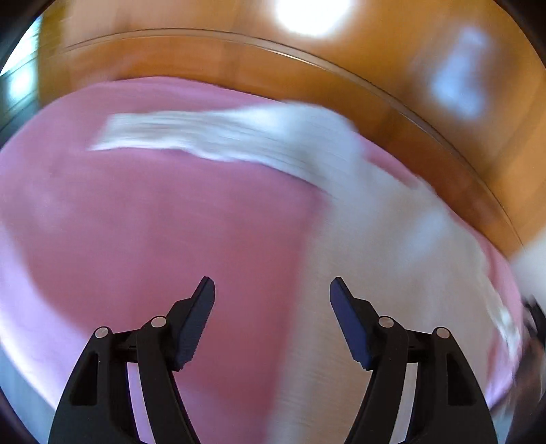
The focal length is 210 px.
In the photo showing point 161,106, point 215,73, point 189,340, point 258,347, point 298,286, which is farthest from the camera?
point 215,73

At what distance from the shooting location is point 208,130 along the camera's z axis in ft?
0.851

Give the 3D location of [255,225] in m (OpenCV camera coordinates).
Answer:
(-0.019, -0.001, 0.217)

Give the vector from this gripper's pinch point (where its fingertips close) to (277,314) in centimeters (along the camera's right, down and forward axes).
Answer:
(0.3, 4.2, 4.2)

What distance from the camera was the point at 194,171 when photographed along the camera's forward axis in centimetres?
23.3

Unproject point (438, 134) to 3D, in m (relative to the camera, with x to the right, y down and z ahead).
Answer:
(0.421, -0.237, 0.372)

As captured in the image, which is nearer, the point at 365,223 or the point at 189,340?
the point at 189,340

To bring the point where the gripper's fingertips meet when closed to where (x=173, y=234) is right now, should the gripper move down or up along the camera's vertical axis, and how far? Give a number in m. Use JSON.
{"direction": "up", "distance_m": 0.028}

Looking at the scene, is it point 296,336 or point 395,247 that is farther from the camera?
point 395,247

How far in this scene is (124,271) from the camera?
150mm

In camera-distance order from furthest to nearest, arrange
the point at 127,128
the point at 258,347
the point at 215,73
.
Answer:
the point at 215,73
the point at 127,128
the point at 258,347

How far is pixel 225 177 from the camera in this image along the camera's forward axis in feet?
0.780

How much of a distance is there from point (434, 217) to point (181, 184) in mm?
404

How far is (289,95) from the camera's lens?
1.338ft

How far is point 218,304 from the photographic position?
0.165 metres

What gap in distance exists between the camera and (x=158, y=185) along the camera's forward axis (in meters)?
0.210

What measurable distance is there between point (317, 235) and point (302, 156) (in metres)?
0.119

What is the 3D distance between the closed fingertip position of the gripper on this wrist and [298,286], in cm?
6.8

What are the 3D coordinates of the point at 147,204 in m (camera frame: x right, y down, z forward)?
(-0.135, -0.024, 0.194)

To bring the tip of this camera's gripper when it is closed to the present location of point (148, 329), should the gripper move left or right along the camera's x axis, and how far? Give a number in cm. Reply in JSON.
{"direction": "left", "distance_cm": 4.9}

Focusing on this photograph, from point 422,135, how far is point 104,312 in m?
0.658

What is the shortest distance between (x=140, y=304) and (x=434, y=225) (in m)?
0.424

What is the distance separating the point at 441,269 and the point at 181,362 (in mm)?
346

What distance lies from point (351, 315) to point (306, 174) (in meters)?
0.207

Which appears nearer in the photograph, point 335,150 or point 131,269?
point 131,269

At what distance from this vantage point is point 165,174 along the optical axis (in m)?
0.220

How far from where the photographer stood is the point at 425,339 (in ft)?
0.208
